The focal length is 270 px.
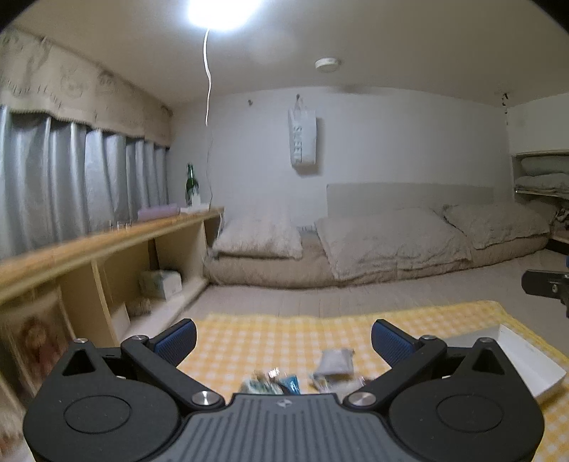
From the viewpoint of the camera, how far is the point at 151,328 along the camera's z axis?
26.70 inches

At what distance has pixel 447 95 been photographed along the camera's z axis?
1176 millimetres

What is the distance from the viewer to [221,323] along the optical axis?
76.8 cm

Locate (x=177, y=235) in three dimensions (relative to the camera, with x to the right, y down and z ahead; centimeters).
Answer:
(-46.9, -10.9, 110.0)

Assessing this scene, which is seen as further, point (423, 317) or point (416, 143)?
point (416, 143)

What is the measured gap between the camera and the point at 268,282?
3.518 ft

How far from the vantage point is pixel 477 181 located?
1.325 metres

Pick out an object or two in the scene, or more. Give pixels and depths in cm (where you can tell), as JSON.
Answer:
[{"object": "grey packet", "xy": [334, 361], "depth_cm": 54.0}, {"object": "white tray", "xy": [522, 362]}, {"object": "yellow checked cloth", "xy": [284, 337], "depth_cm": 70.3}, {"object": "tissue box", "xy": [159, 282], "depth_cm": 87.8}, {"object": "green bottle", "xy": [192, 185], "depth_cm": 131.9}]

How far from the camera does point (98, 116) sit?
2.310 ft

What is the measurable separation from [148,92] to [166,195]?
0.613m

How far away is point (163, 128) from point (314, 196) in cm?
93.3

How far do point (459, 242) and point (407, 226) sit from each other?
281 mm

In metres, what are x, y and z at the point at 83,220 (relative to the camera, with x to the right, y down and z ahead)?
(-0.668, -0.130, 0.694)

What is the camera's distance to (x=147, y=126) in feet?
3.477

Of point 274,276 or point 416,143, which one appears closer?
point 274,276

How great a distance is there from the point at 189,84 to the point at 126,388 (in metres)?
1.404

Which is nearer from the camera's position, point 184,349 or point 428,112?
point 184,349

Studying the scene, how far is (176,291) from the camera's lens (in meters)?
0.930
